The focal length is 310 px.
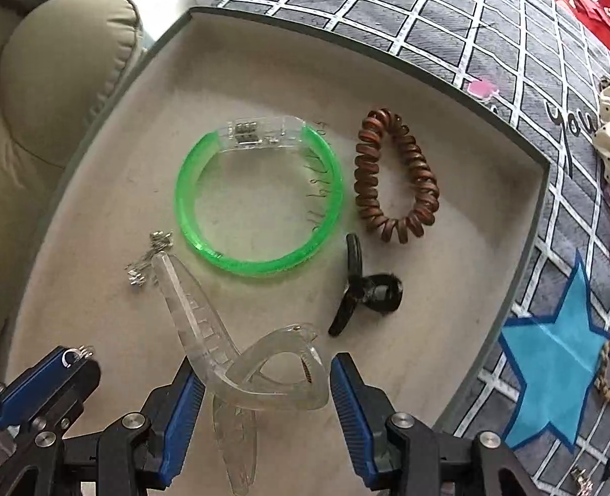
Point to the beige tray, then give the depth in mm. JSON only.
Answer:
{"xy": [154, 105], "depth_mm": 156}

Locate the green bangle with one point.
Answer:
[259, 200]

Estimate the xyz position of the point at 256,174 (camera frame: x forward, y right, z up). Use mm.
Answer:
(149, -23, 36)

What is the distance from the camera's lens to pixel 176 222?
0.15 m

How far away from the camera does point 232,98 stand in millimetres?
157

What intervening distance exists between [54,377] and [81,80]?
356mm

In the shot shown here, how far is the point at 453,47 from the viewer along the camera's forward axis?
16.2 centimetres

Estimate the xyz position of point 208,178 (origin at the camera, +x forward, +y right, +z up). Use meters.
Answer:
(0.149, -0.048, 0.036)

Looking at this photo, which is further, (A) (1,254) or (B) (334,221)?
(A) (1,254)

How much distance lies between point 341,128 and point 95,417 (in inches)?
8.61

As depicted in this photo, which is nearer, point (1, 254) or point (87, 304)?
point (87, 304)

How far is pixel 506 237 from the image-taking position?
133mm

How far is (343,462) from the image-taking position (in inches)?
5.08

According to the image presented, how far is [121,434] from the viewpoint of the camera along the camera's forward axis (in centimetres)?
6.0

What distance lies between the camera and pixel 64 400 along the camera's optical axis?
9.5 centimetres

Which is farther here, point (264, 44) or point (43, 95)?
point (43, 95)

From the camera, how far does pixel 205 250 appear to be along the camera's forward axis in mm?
132

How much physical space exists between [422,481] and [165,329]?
0.436 feet

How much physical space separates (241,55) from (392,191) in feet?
0.38
